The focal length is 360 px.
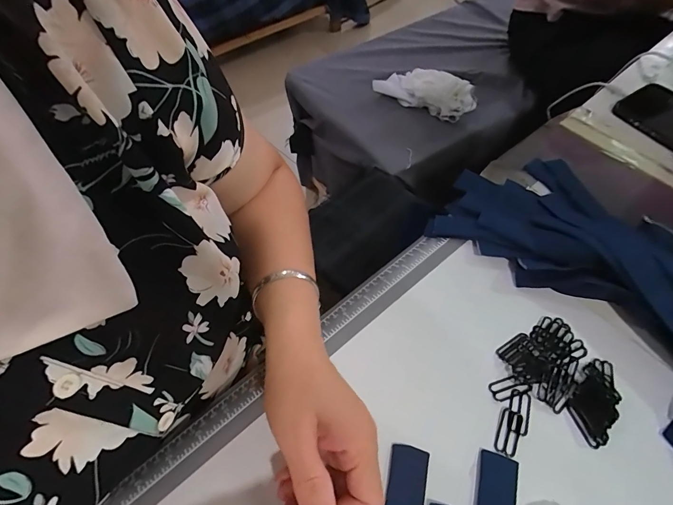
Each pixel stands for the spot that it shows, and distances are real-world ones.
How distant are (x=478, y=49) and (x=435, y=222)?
3.077ft

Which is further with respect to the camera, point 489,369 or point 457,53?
point 457,53

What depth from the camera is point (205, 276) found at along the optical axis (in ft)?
0.76

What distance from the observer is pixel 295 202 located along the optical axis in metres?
0.35

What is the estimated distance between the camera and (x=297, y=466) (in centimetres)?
19.9

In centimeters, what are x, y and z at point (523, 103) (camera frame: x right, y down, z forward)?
(48.4, -38.4, 91.8)

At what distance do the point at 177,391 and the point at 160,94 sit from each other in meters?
0.19

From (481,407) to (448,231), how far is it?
16.4 cm

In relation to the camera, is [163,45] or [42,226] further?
[163,45]

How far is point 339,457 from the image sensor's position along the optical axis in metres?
0.21

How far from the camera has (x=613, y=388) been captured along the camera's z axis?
0.29m

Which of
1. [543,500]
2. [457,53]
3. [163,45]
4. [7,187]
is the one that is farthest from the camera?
[457,53]

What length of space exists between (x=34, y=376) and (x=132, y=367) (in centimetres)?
4.8

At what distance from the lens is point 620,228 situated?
339 mm

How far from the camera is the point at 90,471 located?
8.10 inches

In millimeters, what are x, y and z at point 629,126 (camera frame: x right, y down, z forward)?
(363, -156, 440)

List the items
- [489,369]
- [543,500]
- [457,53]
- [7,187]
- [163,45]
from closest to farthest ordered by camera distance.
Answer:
[7,187] < [163,45] < [543,500] < [489,369] < [457,53]

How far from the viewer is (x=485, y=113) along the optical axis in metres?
0.89

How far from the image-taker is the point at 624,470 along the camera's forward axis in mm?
256

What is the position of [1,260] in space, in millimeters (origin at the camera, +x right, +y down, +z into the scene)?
(-144, 4, 153)

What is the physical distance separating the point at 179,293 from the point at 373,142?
0.70 metres

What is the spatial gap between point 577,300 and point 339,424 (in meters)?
0.26

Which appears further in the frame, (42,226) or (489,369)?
(489,369)
